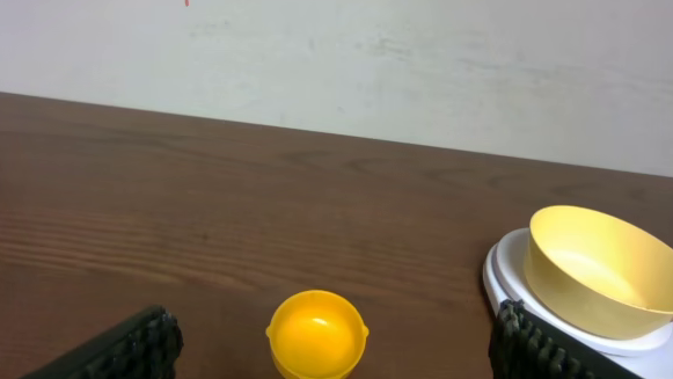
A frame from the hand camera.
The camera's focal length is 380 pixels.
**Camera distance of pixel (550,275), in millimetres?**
274 millimetres

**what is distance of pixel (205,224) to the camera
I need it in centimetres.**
38 centimetres

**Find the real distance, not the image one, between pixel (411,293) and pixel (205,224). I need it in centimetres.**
21 centimetres

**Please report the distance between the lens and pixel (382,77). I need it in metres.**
0.57 metres

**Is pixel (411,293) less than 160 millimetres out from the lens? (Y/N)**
N

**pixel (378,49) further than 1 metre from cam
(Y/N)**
N

